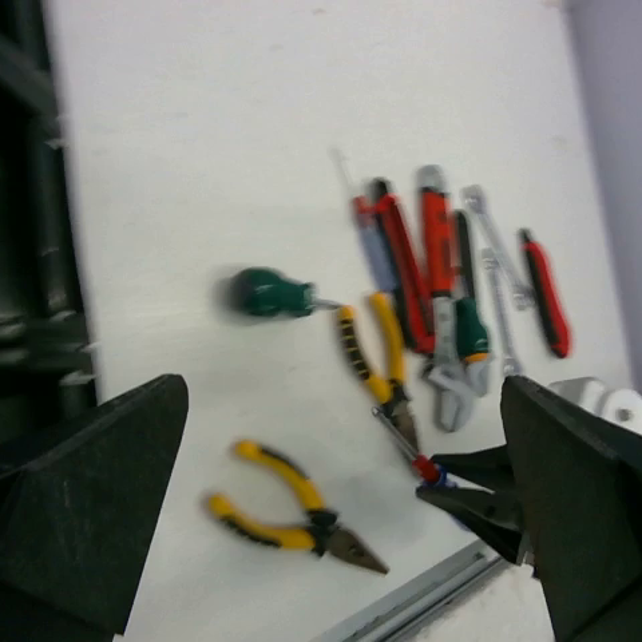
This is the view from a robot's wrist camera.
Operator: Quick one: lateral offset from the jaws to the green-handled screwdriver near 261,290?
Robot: 58 mm to the left.
